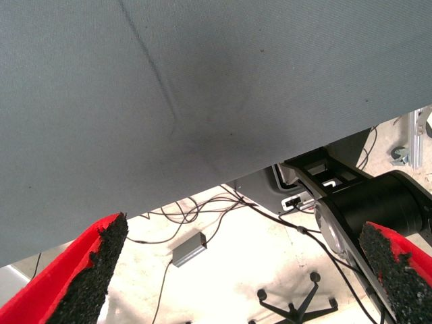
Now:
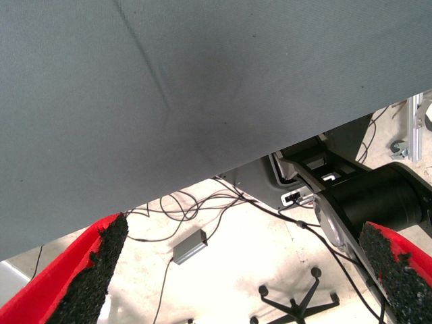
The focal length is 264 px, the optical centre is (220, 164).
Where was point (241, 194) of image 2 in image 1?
[242, 197]
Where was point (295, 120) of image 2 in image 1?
[300, 132]
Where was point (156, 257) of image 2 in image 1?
[155, 259]
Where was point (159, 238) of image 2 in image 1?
[159, 240]
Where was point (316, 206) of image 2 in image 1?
[317, 213]
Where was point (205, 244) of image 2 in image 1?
[204, 247]
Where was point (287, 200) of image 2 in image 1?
[287, 204]
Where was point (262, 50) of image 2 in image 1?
[270, 65]
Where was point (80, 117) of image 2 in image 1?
[89, 126]
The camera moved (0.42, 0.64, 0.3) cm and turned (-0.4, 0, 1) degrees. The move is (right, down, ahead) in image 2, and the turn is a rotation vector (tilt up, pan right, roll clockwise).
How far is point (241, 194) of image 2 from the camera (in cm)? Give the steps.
In image 1: (242, 197)
Lens distortion: small
With the camera's turn undone = (242, 197) rotated by (0.4, 0, -1) degrees = (243, 195)
Parallax in x = 243 - 241 = 2 px, too small to triangulate
Depth by eye ≈ 102.5 cm
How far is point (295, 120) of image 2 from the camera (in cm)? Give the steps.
In image 1: (300, 132)
Lens distortion: small
With the camera's turn undone = (300, 132) rotated by (0.4, 0, -1) degrees = (299, 129)
Parallax in y = 129 - 120 = 9 px, too small to triangulate
Depth by eye ≈ 20.6 cm
